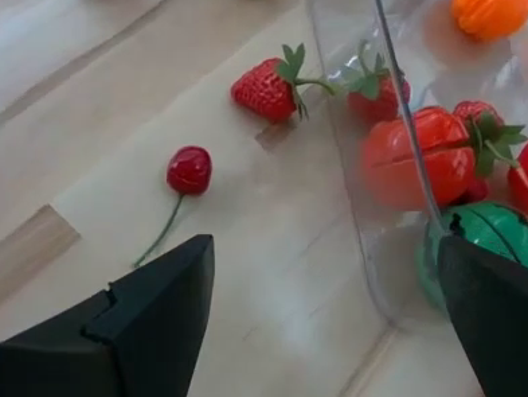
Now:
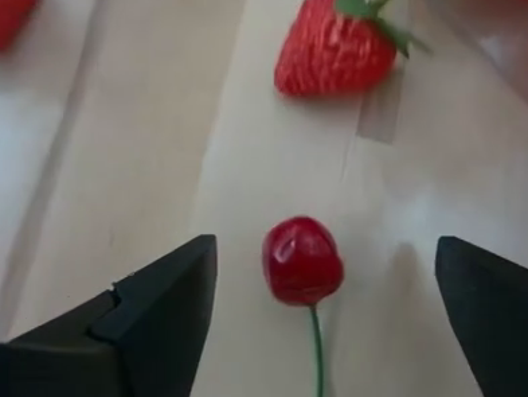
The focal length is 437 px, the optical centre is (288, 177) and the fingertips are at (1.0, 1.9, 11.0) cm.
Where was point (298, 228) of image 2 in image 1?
[198, 152]
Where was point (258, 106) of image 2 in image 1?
[215, 94]
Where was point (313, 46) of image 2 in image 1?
[257, 80]
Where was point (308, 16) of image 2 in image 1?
[263, 67]
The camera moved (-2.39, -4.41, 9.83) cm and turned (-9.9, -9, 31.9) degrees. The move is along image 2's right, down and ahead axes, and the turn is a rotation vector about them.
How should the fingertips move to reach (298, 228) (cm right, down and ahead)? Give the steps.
In image 1: (198, 152)
Lens distortion: small
With the camera's turn undone = (198, 152) rotated by (9.9, 9, -31.9) degrees = (244, 113)
Disparity in y = 113 − 228 = -115 px
Pixels from centre = 113 − 177 = -64 px
Depth = (focal length × move down − pixels from centre × move ahead) / disparity = (437 × (-4.41) − (-64) × 9.83) / (-115) = (-1927.17 − (-629.12)) / (-115) = -1298.05 / (-115) = 11.3 cm
Right of the camera = (x − centre x) × depth / focal length = (298 − 288) × 11.3 / 437 = 0.3 cm
Down from the camera = (y − centre y) × depth / focal length = (228 − 177) × 11.3 / 437 = 1.3 cm
Offset = (right, down, depth) − fingertips = (0.3, 1.3, 11.3) − (1.0, 1.9, 11.0) = (-0.7, -0.6, 0.3) cm
Would the fingertips close on that exact spot? maybe
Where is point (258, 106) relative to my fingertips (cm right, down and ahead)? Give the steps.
In image 1: (215, 94)
Lens distortion: small
With the camera's turn undone = (215, 94) rotated by (9.9, 9, -31.9) degrees = (225, 53)
Disparity in y = 53 − 106 = -53 px
Pixels from centre = 53 − 177 = -124 px
Depth = (focal length × move down − pixels from centre × move ahead) / disparity = (437 × (-4.41) − (-124) × 9.83) / (-53) = (-1927.17 − (-1218.92)) / (-53) = -708.25 / (-53) = 13.4 cm
Right of the camera = (x − centre x) × depth / focal length = (258 − 288) × 13.4 / 437 = -0.9 cm
Down from the camera = (y − centre y) × depth / focal length = (106 − 177) × 13.4 / 437 = -2.2 cm
Offset = (right, down, depth) − fingertips = (-0.9, -2.2, 13.4) − (1.0, 1.9, 11.0) = (-1.9, -4.1, 2.4) cm
Would the fingertips close on that exact spot? no
